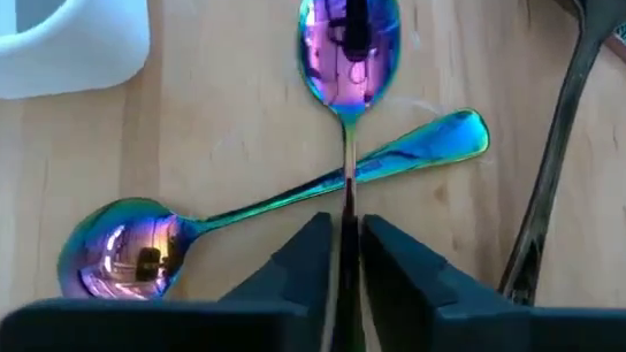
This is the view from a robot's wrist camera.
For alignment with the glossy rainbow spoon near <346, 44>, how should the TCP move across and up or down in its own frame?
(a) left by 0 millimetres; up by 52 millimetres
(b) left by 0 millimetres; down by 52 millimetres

(a) left by 0 millimetres; up by 52 millimetres

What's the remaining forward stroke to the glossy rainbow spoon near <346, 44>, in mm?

21 millimetres

